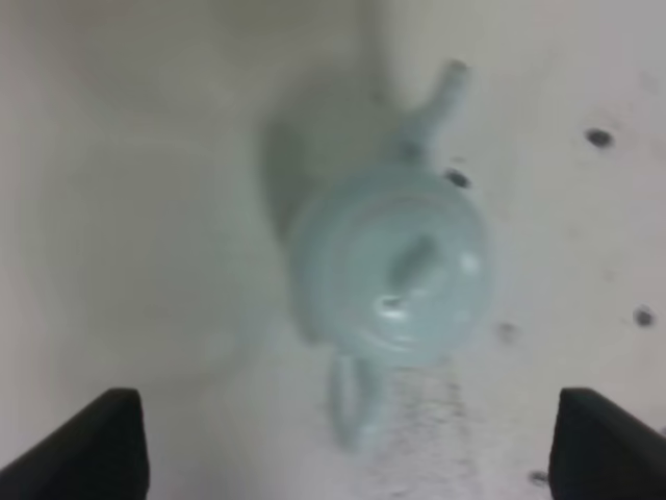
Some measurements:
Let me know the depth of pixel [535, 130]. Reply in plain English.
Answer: From the viewpoint of this photo, pixel [535, 130] is 27.7 cm away.
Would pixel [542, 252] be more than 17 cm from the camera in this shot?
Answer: yep
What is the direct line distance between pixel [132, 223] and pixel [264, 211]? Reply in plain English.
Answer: The distance separating pixel [132, 223] and pixel [264, 211] is roughly 5.2 cm.
